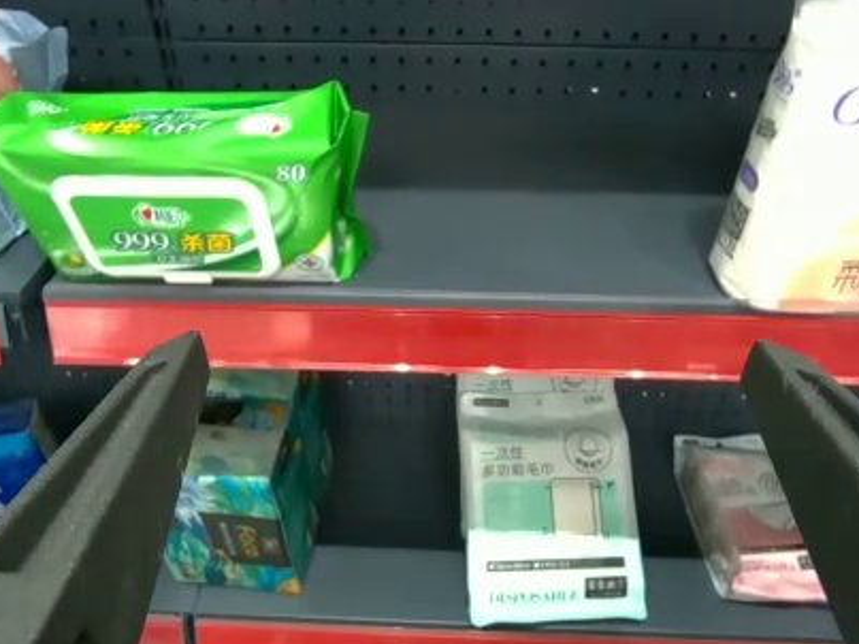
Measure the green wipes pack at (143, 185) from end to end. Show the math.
Physical size ≈ 18.3 cm
Opposite edges: (4, 187), (353, 182)
Apparent size = √((353 - 4)² + (187 - 182)²) = 349 px
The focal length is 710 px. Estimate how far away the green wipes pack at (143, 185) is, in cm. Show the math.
Depth = focal length · physical size / apparent size = 710 · 18.3 / 349 = 37.2 cm
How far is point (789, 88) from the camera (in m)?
0.35
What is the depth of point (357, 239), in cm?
44.5
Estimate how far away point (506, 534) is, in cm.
68.4
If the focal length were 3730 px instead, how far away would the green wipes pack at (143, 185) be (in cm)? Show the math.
Depth = focal length · physical size / apparent size = 3730 · 18.3 / 349 = 195.6 cm
